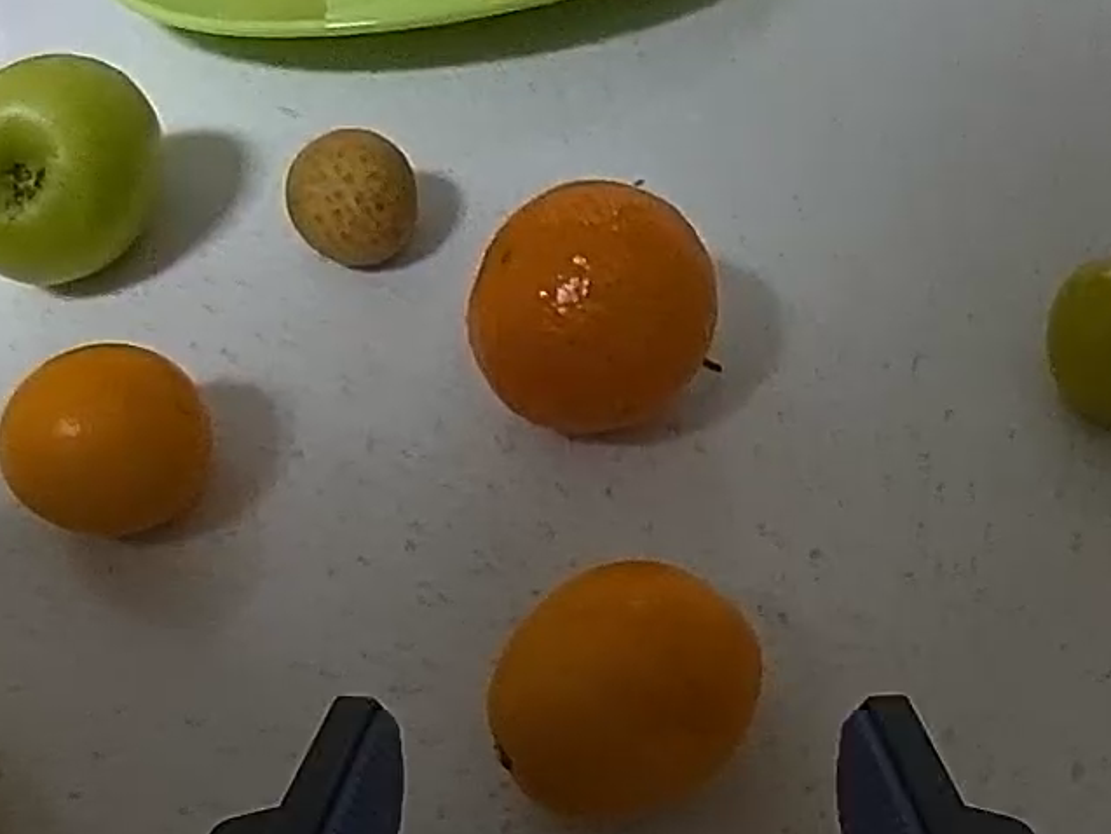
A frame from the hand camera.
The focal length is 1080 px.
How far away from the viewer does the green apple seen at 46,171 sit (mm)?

Roughly 188 millimeters

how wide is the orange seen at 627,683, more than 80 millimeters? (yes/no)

No

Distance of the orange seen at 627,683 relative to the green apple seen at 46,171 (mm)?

Roughly 153 millimeters

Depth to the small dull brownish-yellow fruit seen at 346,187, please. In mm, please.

Roughly 198 millimeters

